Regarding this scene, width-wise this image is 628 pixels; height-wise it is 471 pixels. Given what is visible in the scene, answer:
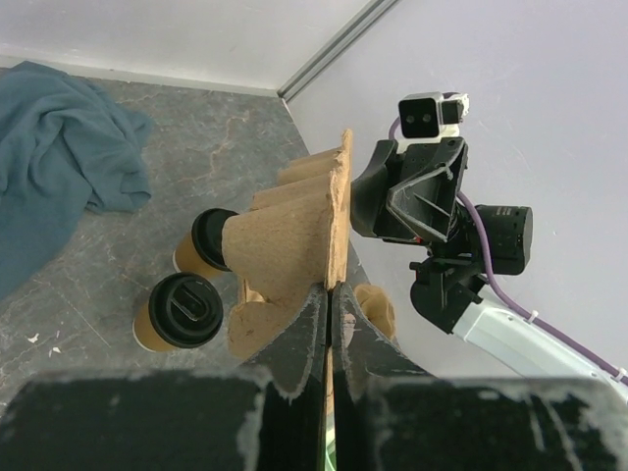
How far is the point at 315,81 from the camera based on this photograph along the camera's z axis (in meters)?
0.948

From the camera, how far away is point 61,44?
603mm

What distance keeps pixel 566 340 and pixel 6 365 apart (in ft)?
1.913

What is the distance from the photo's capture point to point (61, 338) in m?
0.483

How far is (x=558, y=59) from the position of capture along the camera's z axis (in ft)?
2.142

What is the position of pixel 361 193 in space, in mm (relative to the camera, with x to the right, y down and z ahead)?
(42, -36, 365)

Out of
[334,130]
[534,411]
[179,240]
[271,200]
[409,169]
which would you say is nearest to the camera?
[534,411]

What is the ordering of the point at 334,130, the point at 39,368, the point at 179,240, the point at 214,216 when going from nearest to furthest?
the point at 39,368 → the point at 214,216 → the point at 179,240 → the point at 334,130

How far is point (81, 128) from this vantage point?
21.50 inches

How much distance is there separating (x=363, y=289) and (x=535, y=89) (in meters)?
0.446

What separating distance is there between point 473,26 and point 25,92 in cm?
68.3

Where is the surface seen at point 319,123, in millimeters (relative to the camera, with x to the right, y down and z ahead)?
(14, -254, 960)

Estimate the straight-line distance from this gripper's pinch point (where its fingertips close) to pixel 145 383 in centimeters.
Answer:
11.8

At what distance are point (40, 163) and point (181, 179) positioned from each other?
0.205m

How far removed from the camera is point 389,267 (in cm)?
91.3

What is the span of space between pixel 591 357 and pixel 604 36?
0.490 metres

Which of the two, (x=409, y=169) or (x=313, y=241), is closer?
(x=313, y=241)

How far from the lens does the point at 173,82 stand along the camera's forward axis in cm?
75.3

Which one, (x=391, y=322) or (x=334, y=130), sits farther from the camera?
(x=334, y=130)

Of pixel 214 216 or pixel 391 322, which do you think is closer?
pixel 214 216

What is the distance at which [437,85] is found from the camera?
78.1 cm

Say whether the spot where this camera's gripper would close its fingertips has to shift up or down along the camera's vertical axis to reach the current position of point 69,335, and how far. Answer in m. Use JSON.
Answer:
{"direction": "down", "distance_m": 0.093}

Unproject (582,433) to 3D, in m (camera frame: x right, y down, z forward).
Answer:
(0.019, 0.014, 0.029)

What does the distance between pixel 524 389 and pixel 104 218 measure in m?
0.615

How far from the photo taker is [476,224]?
0.424 meters

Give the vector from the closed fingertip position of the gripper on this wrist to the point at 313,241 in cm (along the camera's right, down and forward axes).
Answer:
(-0.6, -1.7, 0.6)

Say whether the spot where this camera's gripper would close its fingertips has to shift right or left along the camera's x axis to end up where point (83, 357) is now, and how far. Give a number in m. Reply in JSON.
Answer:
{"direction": "left", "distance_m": 0.265}
